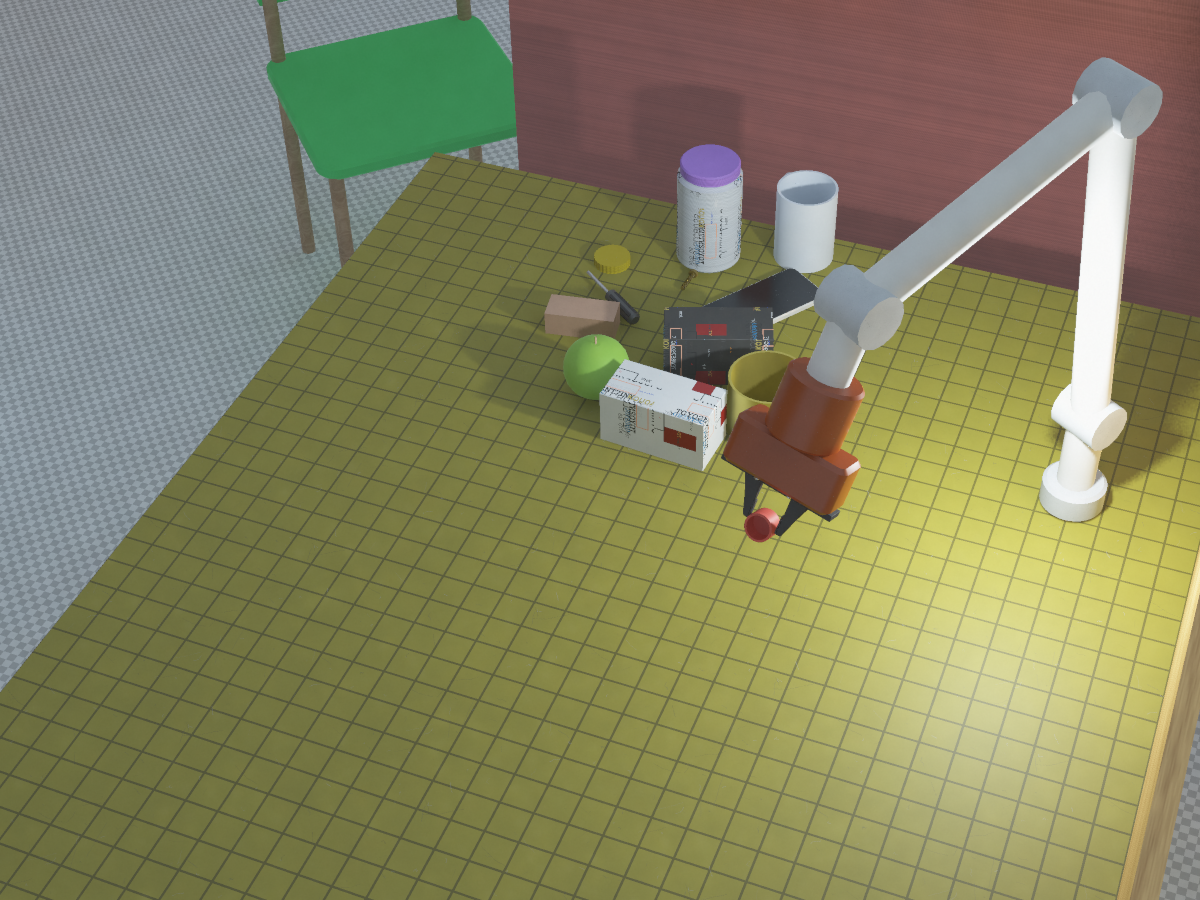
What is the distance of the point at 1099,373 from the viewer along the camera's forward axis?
1.916 metres

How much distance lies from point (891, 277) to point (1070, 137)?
0.688 ft

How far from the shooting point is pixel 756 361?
2.163 m

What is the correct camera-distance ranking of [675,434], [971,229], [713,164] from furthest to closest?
[713,164], [675,434], [971,229]

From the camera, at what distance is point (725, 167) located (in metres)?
2.304

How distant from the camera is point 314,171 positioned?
415.1 centimetres

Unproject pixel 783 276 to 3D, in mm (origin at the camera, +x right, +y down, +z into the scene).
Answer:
(231, -219, 2370)

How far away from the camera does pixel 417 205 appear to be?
8.239 ft

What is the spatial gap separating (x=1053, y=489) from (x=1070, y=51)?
2.331 feet

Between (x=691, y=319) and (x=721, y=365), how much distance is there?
65 millimetres

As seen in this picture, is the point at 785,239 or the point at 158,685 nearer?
the point at 158,685

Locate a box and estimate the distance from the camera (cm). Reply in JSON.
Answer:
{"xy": [663, 414], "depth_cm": 209.6}

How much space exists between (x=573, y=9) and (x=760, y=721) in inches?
49.43

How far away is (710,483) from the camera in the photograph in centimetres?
211.3

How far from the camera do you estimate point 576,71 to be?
2782mm

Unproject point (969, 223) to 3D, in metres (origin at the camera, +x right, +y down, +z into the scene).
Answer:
(0.320, -0.196, 1.629)

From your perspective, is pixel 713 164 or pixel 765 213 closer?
pixel 713 164

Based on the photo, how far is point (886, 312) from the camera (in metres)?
1.605
